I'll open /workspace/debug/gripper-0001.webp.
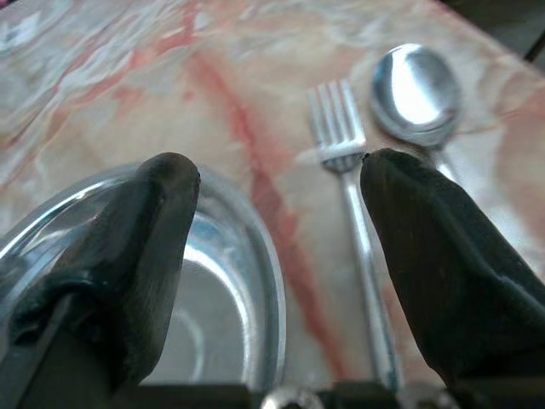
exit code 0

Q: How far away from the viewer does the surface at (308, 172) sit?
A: About 0.175 m from the camera.
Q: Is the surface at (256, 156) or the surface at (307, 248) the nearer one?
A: Closer: the surface at (307, 248)
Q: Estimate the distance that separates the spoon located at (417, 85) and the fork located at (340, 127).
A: Best guess: 0.041 m.
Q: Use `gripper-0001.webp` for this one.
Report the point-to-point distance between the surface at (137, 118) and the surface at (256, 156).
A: Roughly 0.128 m in a straight line.
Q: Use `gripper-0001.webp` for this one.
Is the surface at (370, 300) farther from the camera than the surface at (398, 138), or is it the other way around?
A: The surface at (398, 138) is further.
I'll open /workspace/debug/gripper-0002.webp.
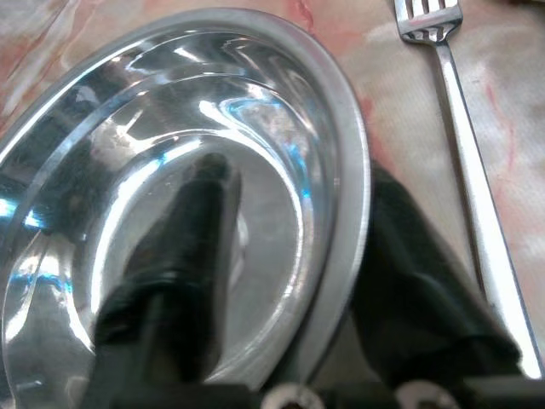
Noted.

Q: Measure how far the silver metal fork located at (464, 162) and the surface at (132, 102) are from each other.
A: I'd say 0.135 m.
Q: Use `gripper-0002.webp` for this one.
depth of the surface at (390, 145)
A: 0.124 m.
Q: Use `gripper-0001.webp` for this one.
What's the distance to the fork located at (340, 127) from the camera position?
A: 0.184 m from the camera.
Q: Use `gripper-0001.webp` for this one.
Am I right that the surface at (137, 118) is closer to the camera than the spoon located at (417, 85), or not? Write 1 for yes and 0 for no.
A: 0
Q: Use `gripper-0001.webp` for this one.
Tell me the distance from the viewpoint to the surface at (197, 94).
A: It's 0.260 m away.
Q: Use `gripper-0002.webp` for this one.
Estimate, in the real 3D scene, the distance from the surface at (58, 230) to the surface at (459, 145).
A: Estimated: 0.160 m.
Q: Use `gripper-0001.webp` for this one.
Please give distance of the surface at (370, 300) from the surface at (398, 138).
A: About 0.076 m.
